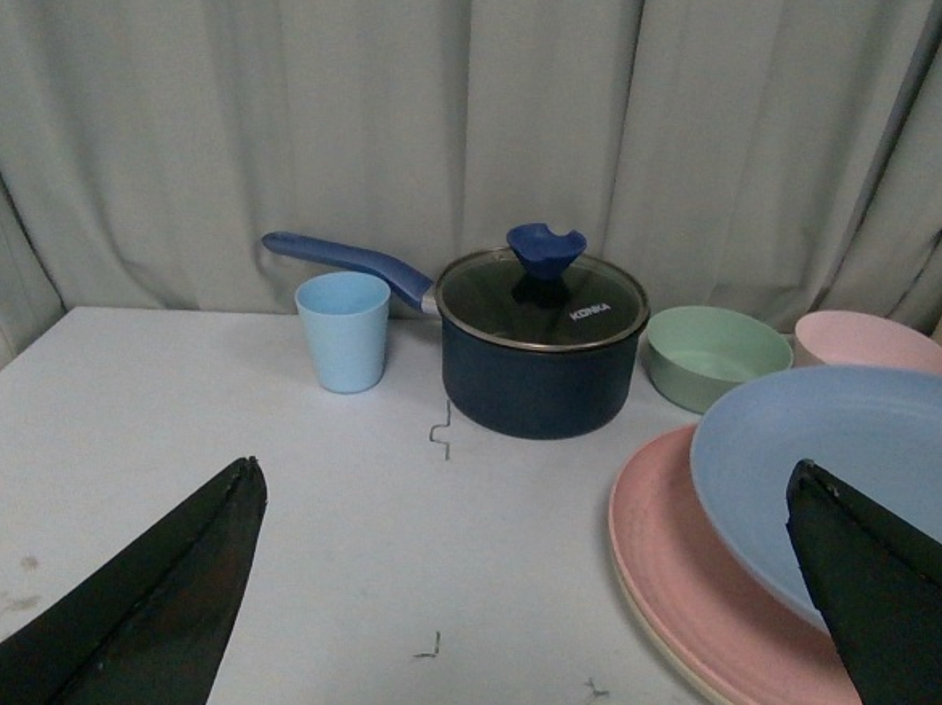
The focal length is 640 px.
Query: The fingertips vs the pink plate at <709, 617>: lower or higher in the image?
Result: Higher.
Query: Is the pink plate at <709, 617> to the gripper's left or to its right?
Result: Right.
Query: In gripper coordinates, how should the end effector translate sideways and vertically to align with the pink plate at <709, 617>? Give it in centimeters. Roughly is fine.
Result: 13 cm to the right and 25 cm down.
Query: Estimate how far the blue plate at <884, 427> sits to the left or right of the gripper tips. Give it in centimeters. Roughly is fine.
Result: 29 cm to the right.
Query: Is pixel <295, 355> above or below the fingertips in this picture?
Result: Above.
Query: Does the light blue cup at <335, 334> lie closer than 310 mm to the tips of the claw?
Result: No.
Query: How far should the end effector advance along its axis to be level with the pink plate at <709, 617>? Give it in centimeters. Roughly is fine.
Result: Roughly 15 cm.
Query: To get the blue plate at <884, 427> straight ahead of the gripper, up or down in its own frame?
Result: Down.
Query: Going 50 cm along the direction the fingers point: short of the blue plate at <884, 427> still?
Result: No.
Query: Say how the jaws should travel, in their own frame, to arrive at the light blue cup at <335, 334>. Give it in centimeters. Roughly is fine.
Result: 10 cm to the left, 19 cm down and 36 cm forward.
